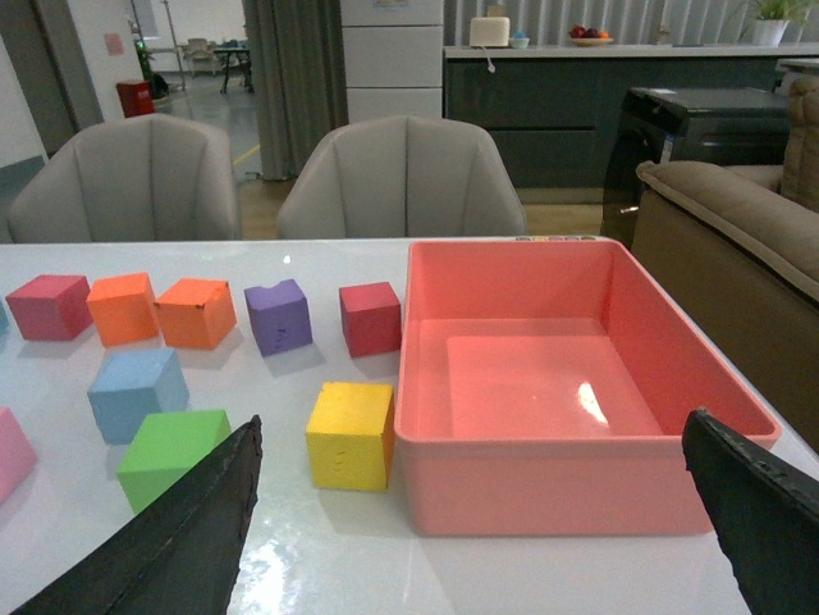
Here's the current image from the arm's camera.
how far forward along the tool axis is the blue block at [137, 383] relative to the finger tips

27.0cm.

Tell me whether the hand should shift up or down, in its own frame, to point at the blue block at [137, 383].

Down.

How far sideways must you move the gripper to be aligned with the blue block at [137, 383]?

24.3cm to the left.

